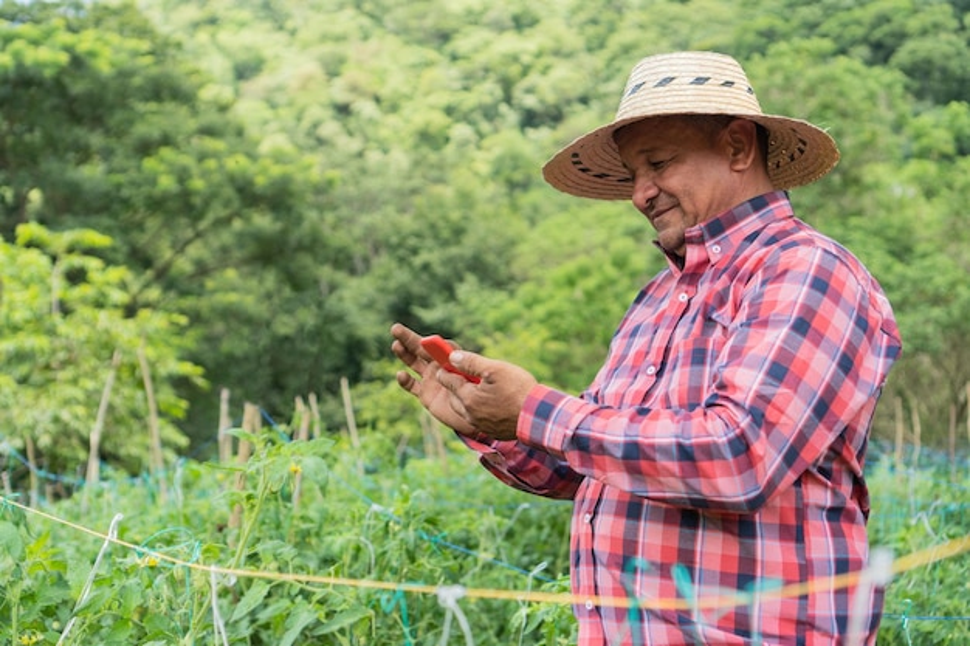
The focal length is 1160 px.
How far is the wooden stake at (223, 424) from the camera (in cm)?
557.2
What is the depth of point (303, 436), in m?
3.262
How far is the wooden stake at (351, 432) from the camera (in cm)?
432.8
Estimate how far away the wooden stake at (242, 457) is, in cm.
316.0
